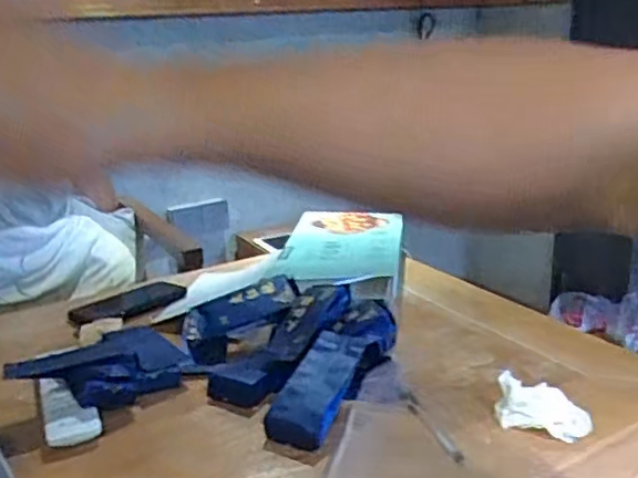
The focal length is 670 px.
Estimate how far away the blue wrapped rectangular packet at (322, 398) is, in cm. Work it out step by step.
Edges: (339, 334), (286, 445)
Actual span: about 12.4 cm
Span in the image = sqrt((339 - 286)^2 + (445 - 334)^2) = 123 px
Distance from the camera = focal length * actual span / span in the image = 670 * 12.4 / 123 = 67.5 cm
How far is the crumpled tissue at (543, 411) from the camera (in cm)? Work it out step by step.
Edges: (494, 404), (592, 426)
Actual span: about 9.9 cm
Span in the image = sqrt((592 - 494)^2 + (426 - 404)^2) = 100 px
Distance from the camera = focal length * actual span / span in the image = 670 * 9.9 / 100 = 66.3 cm
